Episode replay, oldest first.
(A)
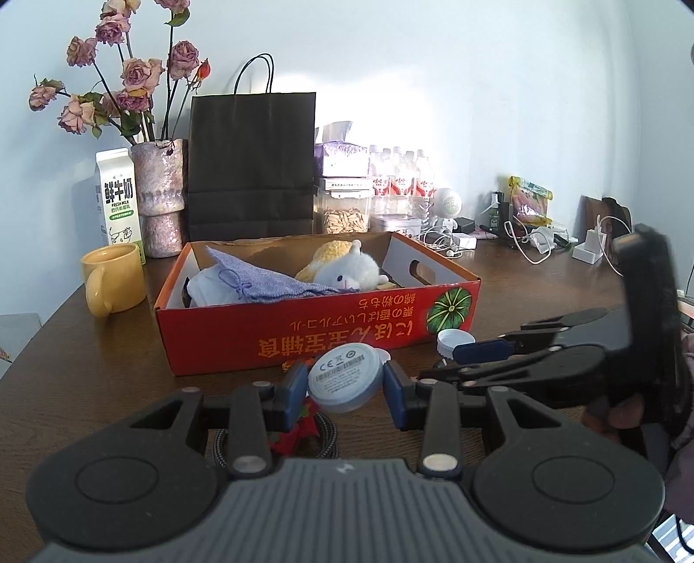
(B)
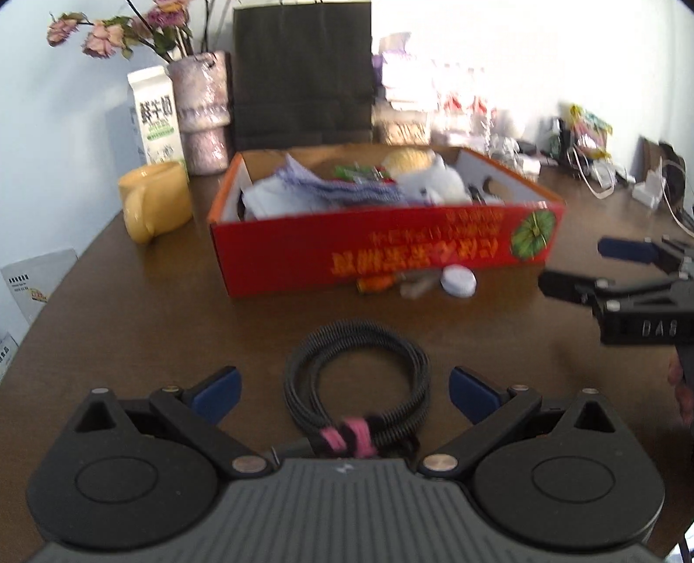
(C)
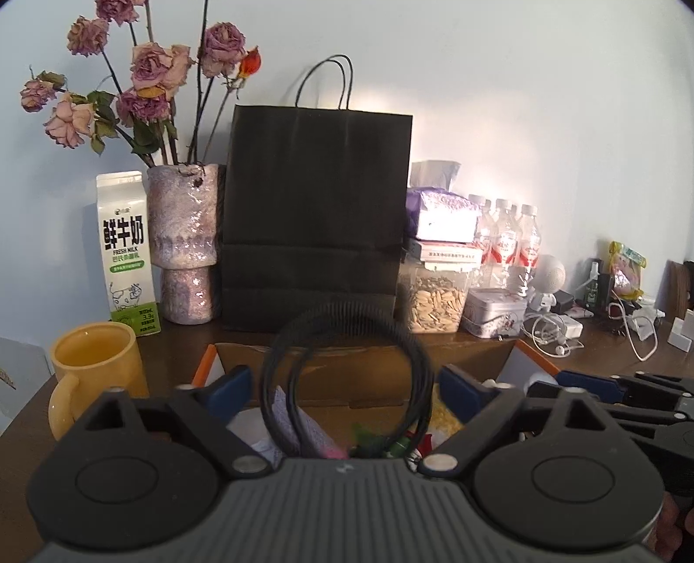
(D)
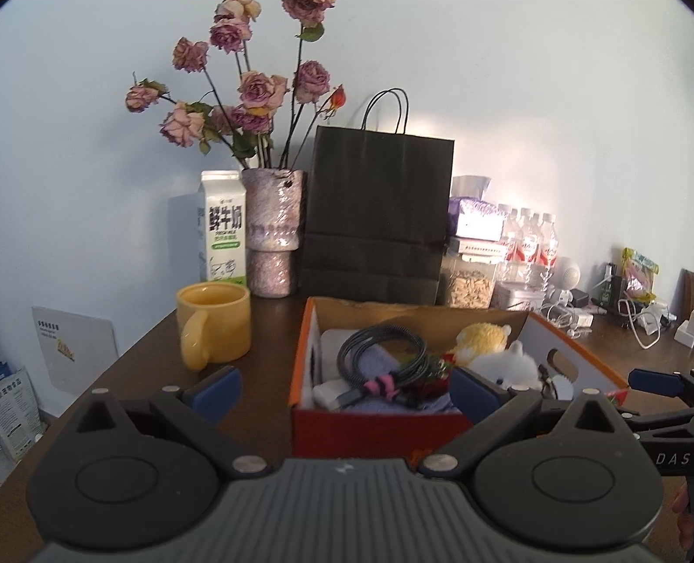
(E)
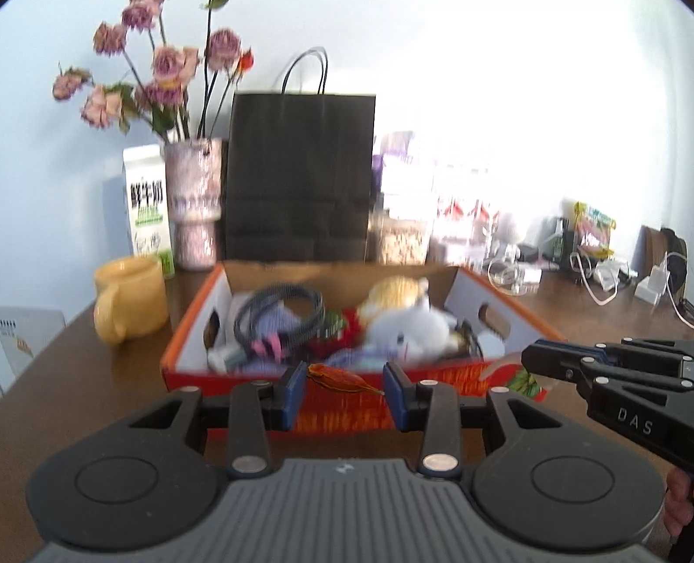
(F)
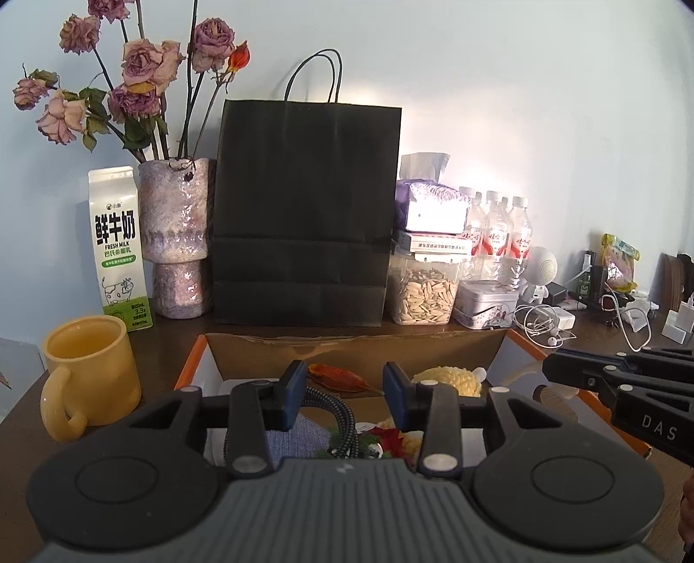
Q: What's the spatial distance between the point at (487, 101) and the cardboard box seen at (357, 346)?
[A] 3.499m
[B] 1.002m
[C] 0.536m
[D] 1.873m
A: [C]
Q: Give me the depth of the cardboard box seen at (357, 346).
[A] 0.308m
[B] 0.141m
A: [A]
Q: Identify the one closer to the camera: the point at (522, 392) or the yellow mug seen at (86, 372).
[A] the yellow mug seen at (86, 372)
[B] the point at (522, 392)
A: [A]
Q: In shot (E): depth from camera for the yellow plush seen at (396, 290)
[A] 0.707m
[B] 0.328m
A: [B]
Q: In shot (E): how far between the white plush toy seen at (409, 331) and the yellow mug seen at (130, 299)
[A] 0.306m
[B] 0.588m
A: [A]
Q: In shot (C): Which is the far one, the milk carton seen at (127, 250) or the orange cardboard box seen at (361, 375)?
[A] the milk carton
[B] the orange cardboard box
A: [A]
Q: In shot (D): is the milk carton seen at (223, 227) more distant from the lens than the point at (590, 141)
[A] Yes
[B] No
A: [B]
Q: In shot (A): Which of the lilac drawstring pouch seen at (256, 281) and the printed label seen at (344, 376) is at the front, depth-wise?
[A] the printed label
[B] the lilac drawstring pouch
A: [A]
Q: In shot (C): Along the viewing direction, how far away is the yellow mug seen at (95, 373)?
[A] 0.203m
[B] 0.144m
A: [A]
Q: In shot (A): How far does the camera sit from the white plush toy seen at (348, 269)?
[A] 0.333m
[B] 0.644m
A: [A]
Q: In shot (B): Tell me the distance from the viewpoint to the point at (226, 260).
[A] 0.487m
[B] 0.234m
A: [B]
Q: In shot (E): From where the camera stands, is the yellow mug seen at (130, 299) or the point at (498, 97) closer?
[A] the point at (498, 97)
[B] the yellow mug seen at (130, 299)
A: [B]
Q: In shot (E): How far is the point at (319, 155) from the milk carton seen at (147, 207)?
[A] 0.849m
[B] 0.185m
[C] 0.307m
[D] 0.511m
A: [C]
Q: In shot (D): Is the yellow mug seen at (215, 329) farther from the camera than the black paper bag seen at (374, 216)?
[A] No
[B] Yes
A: [A]
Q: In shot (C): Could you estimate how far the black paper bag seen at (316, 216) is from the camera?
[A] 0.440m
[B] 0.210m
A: [A]
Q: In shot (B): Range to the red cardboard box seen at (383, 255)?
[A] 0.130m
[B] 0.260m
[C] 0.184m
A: [B]
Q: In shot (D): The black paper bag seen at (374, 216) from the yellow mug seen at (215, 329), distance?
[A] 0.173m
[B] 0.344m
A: [B]
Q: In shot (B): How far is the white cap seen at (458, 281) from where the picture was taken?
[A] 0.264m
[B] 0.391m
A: [A]
